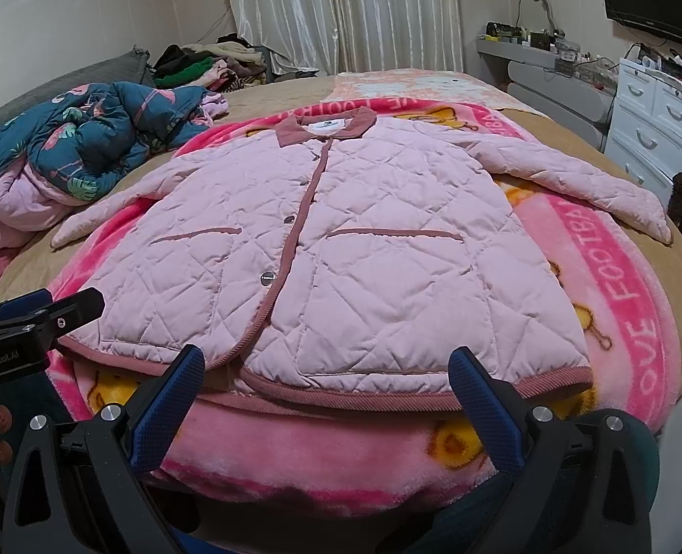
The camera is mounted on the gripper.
Of the point at (474, 329) and the point at (443, 19), the more remote from the camera is the point at (443, 19).
Of the point at (187, 164) and the point at (242, 487), the more remote from the camera is the point at (187, 164).
Of the point at (534, 60) and the point at (187, 443), the more remote from the camera is the point at (534, 60).
Relative to the camera, the point at (379, 406) sits at a depth of 18.5 cm.
